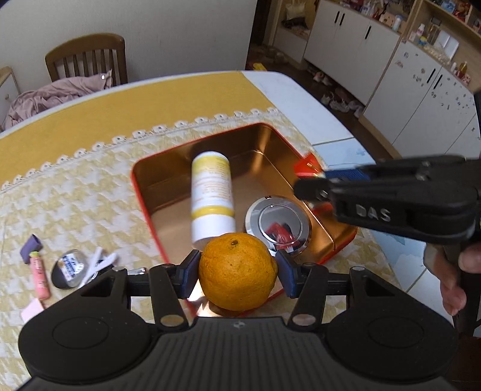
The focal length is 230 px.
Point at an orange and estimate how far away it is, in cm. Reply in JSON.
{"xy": [237, 269], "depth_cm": 12.0}
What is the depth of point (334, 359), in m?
0.04
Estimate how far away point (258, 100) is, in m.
0.42
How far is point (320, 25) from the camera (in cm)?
168.3
